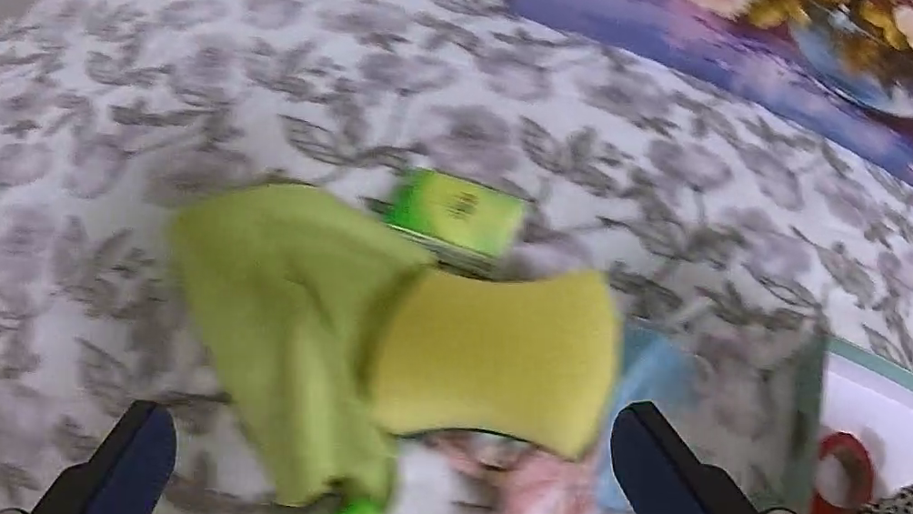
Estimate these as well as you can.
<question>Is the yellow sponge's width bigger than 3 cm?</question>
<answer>Yes.</answer>
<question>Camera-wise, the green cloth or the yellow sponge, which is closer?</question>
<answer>The yellow sponge.</answer>
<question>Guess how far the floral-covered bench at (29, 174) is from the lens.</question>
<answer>34.2 cm.</answer>
